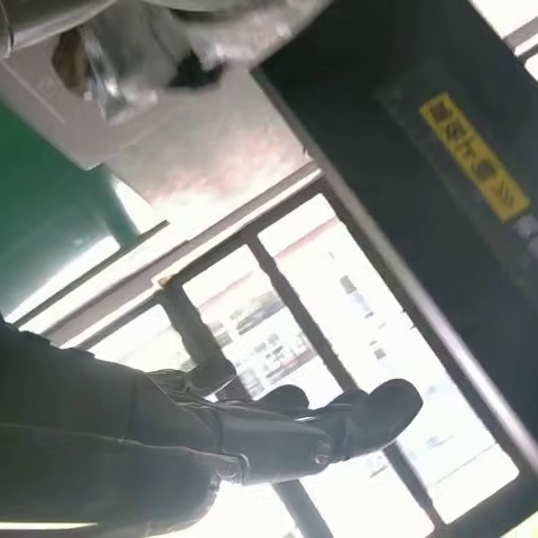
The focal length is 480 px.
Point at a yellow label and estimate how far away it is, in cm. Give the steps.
Position in the image: (472, 154)
Endpoints: (432, 100), (518, 214)
Size in the image = √((518 − 432)² + (214 − 100)²) = 143 px
Physical size ≈ 7.3 cm
Distance = focal length × physical size ÷ size in the image = 480 × 7.3 ÷ 143 = 24.5 cm
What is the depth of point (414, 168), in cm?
25.2
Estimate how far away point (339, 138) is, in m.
0.26
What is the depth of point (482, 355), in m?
0.25
